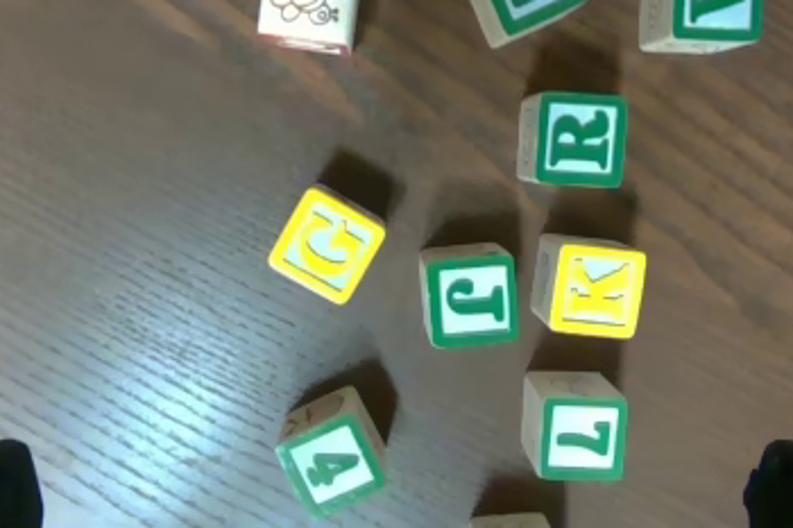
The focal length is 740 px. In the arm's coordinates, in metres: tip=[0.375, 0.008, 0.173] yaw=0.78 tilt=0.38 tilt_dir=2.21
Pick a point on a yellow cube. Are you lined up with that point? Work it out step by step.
Yellow cube: at (329, 239)
Going straight down, the gripper lands at: (359, 290)
Gap right in the image ≈ -0.011 m
Gap up in the image ≈ 0.018 m
Image right, in the arm's axes = (cos(yaw), sin(yaw)) = (cos(0.78), sin(0.78)) = (0.711, 0.703)
Image up, in the arm's axes = (-sin(yaw), cos(yaw)) = (-0.703, 0.711)
Move = gap right × image right + gap up × image up = -0.011 × (0.711, 0.703) + 0.018 × (-0.703, 0.711) = (-0.020, 0.005) m
Goal = tip + move = (0.375, 0.008) + (-0.020, 0.005) = (0.355, 0.013) m
Length of the move = √((-0.020)² + 0.005²) = 0.021 m
Lined up (within 0.02 m)? 0.021 ≥ 0.02, so no
